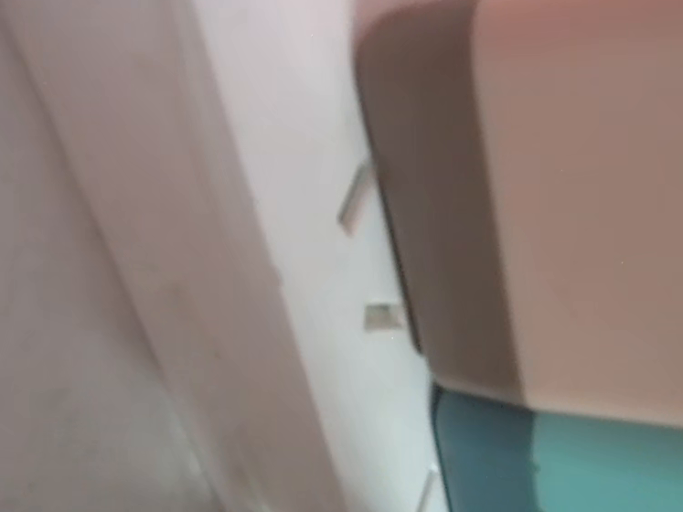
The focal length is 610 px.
- How far is the power strip located at (303, 203) from me, looking through this camera? [inches] Digits only.
= 2.5
- From where this photo was taken, how far away is the spot at (292, 311)? [inches] Digits only.
= 2.5
- What's the range from the camera to the spot at (445, 161)? [inches] Digits only.
= 2.5
- Compute the depth of the spot at (477, 240) in camera coordinates. [inches] Digits only.
= 2.6
- Using depth, how far is the power strip located at (303, 203) from the spot at (570, 214)? [inches] Digits only.
= 1.1
- Guess how far the spot at (418, 336) is from the lens. [inches] Digits only.
= 3.1
